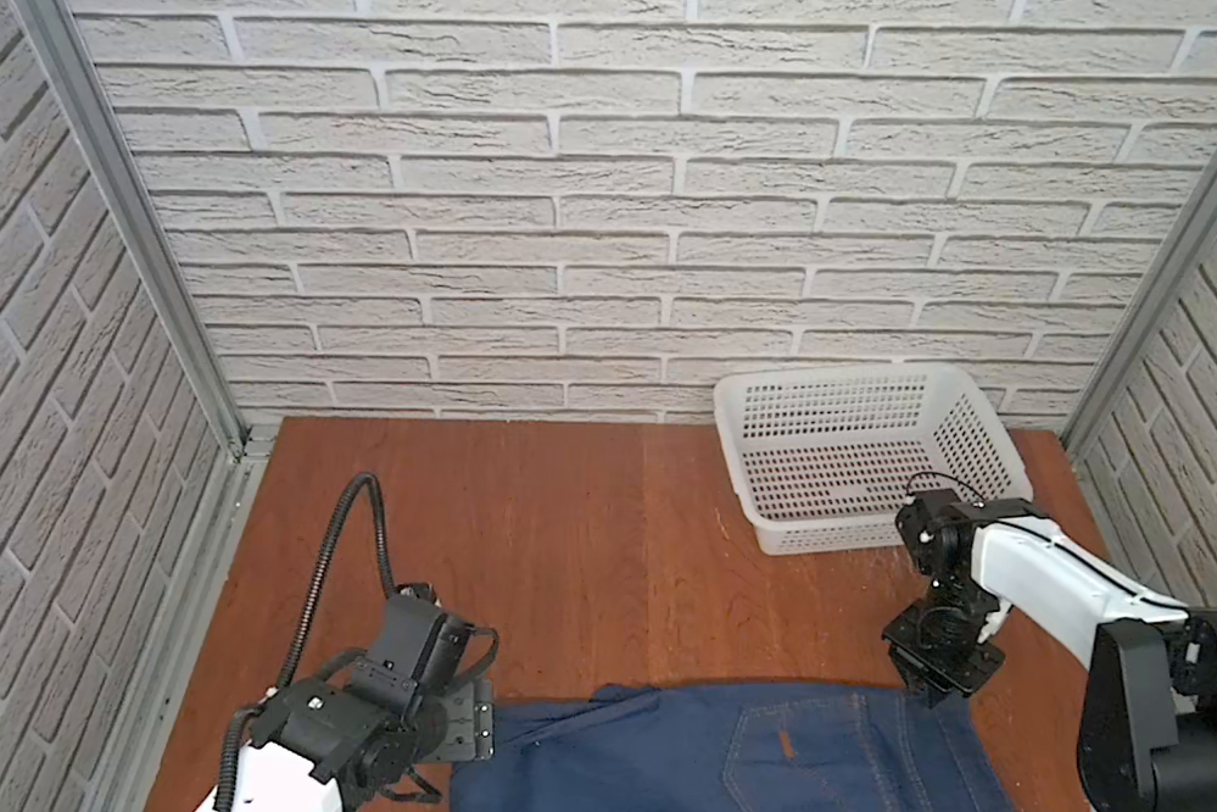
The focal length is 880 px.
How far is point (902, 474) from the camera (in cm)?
120.6
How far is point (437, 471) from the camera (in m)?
1.211
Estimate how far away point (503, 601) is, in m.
1.074
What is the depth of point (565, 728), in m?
0.869
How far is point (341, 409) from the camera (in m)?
1.253
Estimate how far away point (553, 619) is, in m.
1.052
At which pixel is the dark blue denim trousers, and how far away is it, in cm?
(637, 804), 87.7 cm
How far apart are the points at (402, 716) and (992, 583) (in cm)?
46.8
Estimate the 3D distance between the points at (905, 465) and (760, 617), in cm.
33.6
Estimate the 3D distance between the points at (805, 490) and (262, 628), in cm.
70.6
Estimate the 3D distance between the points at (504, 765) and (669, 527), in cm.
41.5
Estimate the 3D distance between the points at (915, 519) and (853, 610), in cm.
24.3
